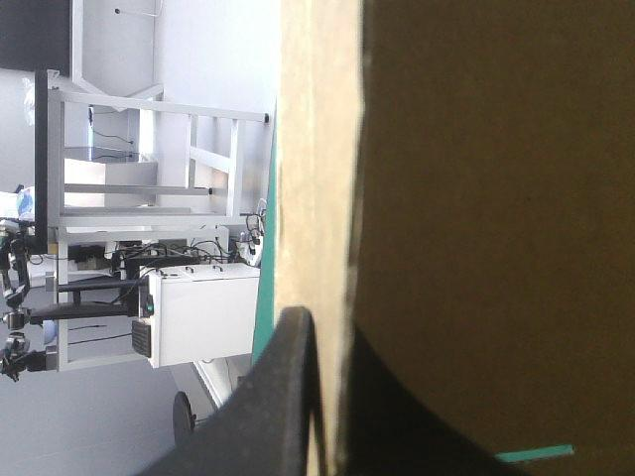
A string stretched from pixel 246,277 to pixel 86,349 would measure 1.0 meters.
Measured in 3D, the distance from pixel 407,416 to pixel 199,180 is 3.1 meters.
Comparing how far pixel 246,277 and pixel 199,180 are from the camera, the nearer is pixel 246,277.
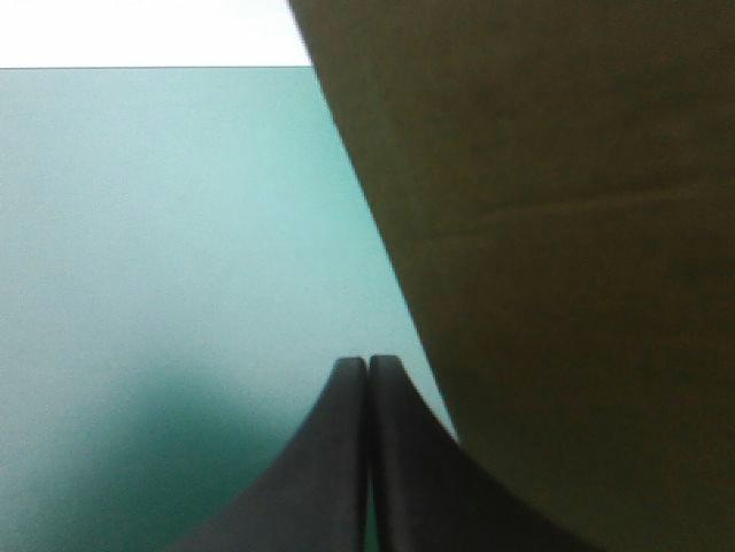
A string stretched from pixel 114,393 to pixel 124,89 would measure 0.3 meters.
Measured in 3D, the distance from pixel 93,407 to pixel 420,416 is 0.3 meters.
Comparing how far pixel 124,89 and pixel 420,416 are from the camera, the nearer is pixel 420,416.
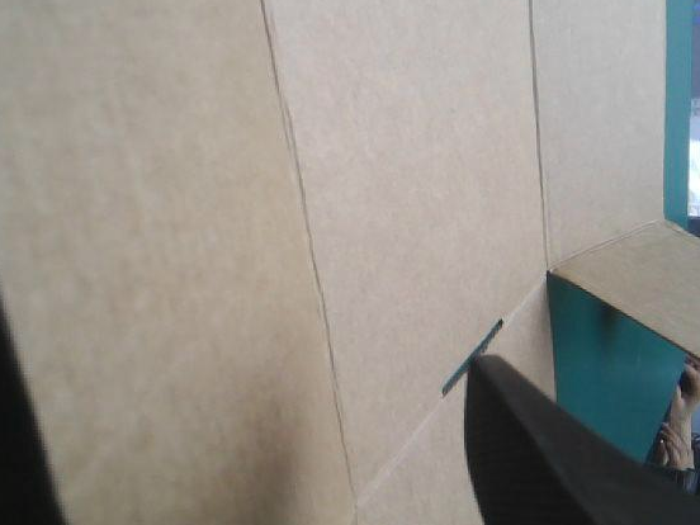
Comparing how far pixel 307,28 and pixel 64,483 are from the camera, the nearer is pixel 64,483.
